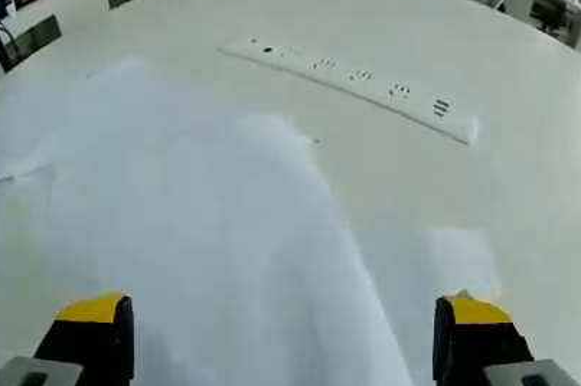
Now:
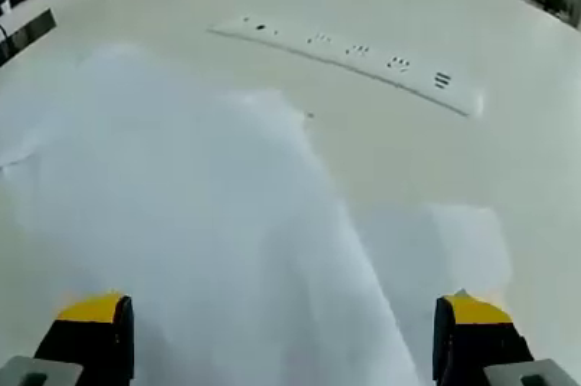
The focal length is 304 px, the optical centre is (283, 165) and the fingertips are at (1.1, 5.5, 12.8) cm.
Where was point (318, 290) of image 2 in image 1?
[319, 303]
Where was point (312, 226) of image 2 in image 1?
[315, 245]
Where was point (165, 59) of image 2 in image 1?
[173, 78]
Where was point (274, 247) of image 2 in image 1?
[279, 262]
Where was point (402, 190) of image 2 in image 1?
[401, 213]
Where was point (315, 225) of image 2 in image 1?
[318, 243]
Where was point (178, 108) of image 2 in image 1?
[187, 128]
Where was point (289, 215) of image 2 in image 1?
[293, 233]
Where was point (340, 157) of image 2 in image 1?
[343, 181]
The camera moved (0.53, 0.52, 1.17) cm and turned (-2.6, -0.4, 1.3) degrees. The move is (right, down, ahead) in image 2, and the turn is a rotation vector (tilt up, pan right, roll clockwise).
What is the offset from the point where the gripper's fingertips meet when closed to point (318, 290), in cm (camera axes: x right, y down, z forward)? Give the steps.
Match in image 1: (319, 303)
Lens distortion: small
Without the rotation = (319, 303) rotated by (2.6, 0.4, -1.3) degrees = (323, 286)
Disparity in x = 323 - 318 = 5 px, too small to triangulate
Estimated depth: about 13.3 cm
Right of the camera: about 1.7 cm
Down from the camera: about 5.8 cm
Offset = (right, down, depth) - fingertips = (1.7, 5.8, 13.3) - (1.1, 5.5, 12.8) = (0.6, 0.3, 0.5) cm
Would the fingertips close on that exact spot? maybe
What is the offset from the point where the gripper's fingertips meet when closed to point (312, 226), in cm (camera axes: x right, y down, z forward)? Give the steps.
Match in image 1: (315, 245)
Lens distortion: small
Without the rotation = (315, 245) rotated by (2.6, 0.4, -1.3) degrees = (318, 230)
Disparity in x = 318 - 312 = 6 px, too small to triangulate
Estimated depth: about 15.6 cm
Right of the camera = (x - centre x) * depth / focal length = (312 - 283) * 15.6 / 304 = 1.5 cm
Down from the camera = (y - centre y) * depth / focal length = (226 - 165) * 15.6 / 304 = 3.1 cm
Offset = (right, down, depth) - fingertips = (1.5, 3.1, 15.6) - (1.1, 5.5, 12.8) = (0.4, -2.4, 2.8) cm
Would the fingertips close on that exact spot? no
